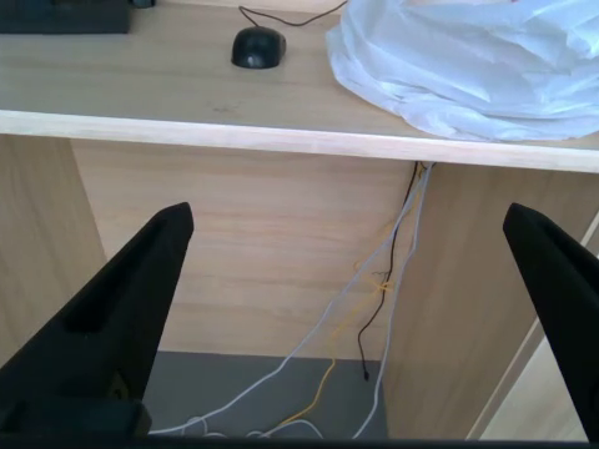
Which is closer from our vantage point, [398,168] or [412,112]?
[412,112]

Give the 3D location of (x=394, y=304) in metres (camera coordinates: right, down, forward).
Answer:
(0.248, 0.212, 1.038)

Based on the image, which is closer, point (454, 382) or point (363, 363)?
point (454, 382)

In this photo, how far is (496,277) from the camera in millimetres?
527

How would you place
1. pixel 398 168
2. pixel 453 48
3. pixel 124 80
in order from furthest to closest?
pixel 398 168
pixel 124 80
pixel 453 48

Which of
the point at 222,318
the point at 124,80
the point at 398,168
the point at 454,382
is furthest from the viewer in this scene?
the point at 222,318

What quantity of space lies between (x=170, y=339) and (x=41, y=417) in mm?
1277

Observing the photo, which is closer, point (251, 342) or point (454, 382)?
point (454, 382)

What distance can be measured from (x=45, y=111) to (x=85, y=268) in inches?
29.48

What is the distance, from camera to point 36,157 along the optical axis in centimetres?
76.2

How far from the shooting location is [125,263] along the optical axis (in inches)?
3.90

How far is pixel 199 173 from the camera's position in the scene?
0.887 metres

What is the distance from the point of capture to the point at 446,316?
700mm

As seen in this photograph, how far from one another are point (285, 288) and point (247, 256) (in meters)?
0.140

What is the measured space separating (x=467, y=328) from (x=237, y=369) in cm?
78.0

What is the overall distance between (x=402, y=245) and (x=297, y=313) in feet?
1.217

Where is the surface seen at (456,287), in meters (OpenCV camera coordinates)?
(0.262, 0.107, 0.663)

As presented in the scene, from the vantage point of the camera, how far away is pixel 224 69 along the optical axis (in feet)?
1.338

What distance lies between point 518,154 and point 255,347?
1.084 m

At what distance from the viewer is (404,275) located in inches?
37.65

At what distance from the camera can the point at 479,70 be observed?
0.918ft

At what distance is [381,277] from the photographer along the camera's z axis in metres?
0.999

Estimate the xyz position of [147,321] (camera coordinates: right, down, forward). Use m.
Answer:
(-0.036, 0.023, 0.097)
